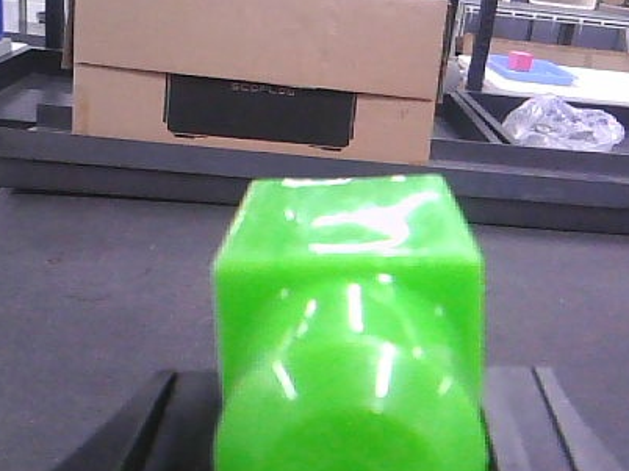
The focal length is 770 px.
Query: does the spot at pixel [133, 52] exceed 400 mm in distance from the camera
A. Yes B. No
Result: A
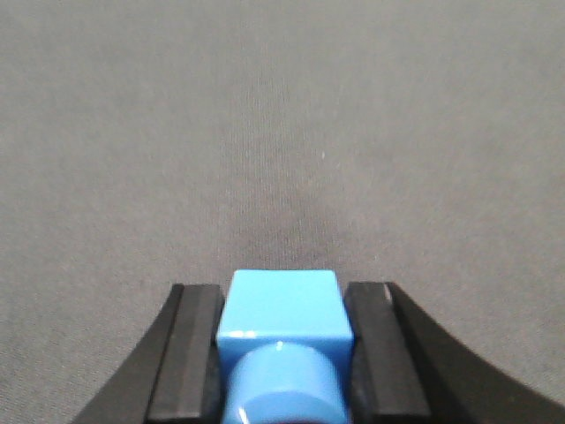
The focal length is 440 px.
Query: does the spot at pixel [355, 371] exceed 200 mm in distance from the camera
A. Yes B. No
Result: B
